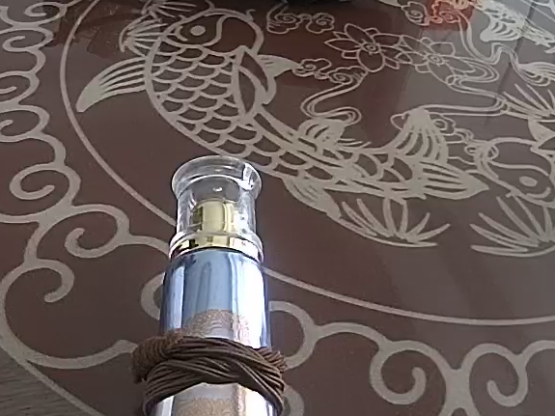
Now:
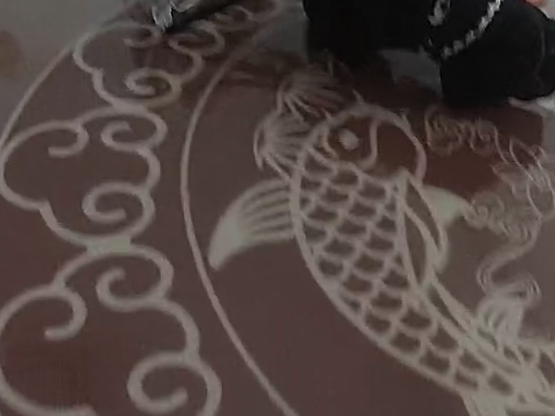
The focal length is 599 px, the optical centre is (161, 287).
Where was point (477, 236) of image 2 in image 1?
[303, 82]
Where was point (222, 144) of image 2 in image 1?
[94, 40]
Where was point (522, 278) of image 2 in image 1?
[344, 107]
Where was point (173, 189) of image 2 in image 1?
[54, 70]
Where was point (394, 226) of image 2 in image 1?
[229, 78]
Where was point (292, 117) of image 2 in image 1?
[153, 20]
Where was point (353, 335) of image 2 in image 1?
[188, 144]
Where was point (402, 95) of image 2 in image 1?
[252, 2]
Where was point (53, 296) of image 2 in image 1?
out of view
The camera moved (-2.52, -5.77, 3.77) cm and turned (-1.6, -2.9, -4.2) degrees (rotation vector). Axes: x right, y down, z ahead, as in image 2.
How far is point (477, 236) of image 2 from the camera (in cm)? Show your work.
Same point in image 1: (303, 82)
Lens distortion: too large to triangulate
Estimated depth ≈ 15.2 cm
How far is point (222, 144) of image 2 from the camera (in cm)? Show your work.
Same point in image 1: (94, 40)
Lens distortion: too large to triangulate
Estimated depth ≈ 17.1 cm
